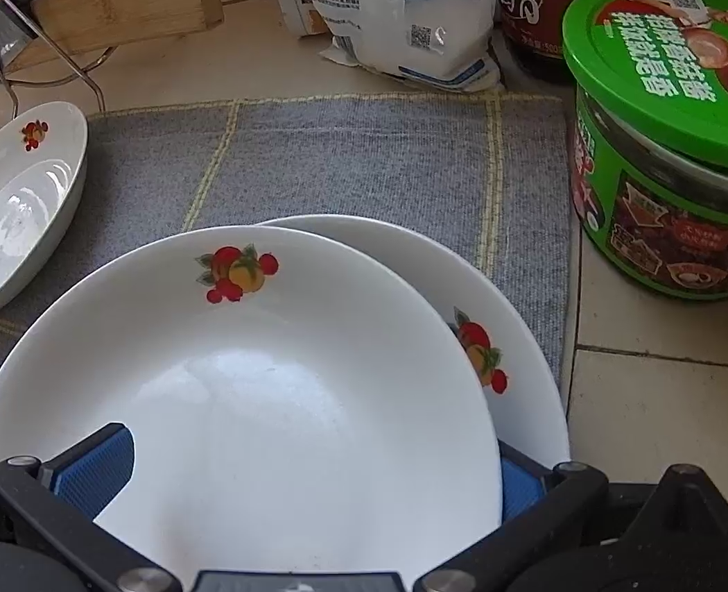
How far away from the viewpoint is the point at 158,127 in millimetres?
291

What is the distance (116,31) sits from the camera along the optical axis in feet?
0.85

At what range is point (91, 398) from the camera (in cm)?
15.9

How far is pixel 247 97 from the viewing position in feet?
0.92

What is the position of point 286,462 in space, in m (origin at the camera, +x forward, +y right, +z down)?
(0.144, -0.022, 0.049)

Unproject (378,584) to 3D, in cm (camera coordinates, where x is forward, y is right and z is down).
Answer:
(5.6, 0.3, 3.5)

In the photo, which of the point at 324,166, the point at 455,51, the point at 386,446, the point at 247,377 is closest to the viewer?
the point at 386,446

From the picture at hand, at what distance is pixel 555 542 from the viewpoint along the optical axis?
0.227ft

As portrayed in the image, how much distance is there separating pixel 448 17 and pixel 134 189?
19.4 centimetres

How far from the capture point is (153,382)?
163mm

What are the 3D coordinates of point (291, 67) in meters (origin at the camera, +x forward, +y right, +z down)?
(0.284, -0.040, -0.137)

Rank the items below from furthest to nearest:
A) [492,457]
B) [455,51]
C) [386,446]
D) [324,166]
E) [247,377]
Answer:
1. [324,166]
2. [455,51]
3. [247,377]
4. [386,446]
5. [492,457]

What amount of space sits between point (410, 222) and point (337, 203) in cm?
3.5

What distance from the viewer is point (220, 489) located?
144 mm

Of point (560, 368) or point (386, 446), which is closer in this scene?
point (386, 446)

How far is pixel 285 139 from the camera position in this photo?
25.4 cm

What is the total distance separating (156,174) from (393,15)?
15.7 cm

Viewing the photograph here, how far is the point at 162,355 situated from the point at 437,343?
0.311ft

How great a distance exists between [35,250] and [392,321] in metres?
0.21

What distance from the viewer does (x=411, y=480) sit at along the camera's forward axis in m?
0.13

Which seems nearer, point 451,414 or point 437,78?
point 451,414

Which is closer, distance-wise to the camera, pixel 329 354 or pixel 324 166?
pixel 329 354

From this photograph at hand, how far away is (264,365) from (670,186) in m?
0.13
